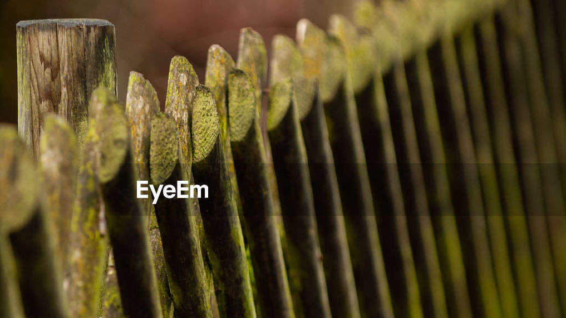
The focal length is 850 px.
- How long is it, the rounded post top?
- 100 mm, roughly.
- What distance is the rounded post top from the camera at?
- About 880 mm.
